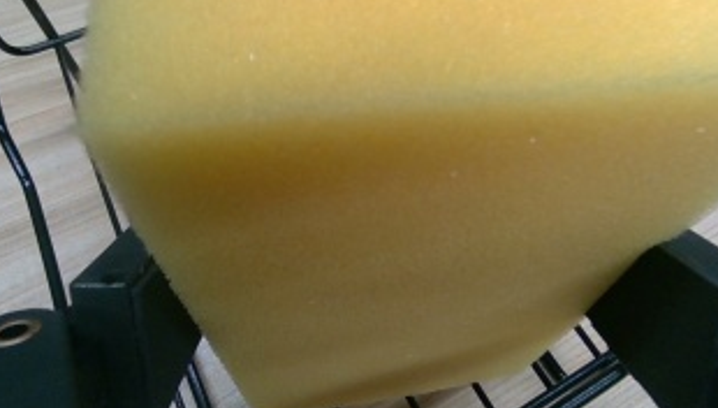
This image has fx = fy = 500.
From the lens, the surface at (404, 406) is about 164 mm away.
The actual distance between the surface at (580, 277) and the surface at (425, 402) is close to 108 mm.
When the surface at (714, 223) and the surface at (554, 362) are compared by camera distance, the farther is the surface at (714, 223).
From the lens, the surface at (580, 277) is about 72 mm away.
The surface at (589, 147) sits 43 mm from the camera.
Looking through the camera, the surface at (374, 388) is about 101 mm away.
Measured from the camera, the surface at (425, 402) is 165 mm away.
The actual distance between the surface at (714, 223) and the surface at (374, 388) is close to 170 mm.
